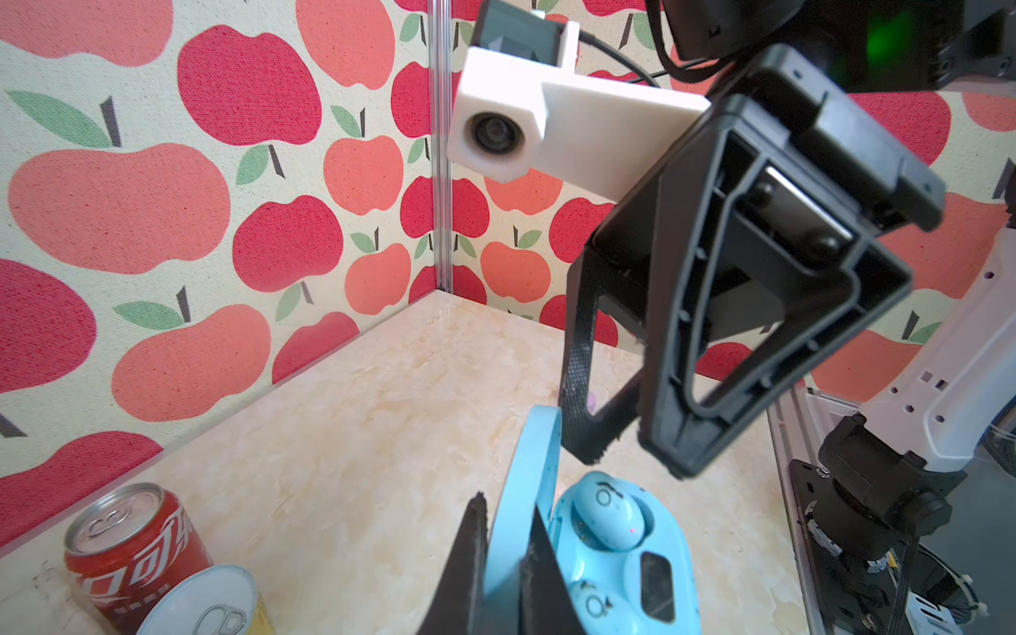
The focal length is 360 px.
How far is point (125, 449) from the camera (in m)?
0.44
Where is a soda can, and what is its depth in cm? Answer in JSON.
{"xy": [132, 543], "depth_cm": 25.9}
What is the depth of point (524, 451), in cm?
9.4
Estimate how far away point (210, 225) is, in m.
0.48
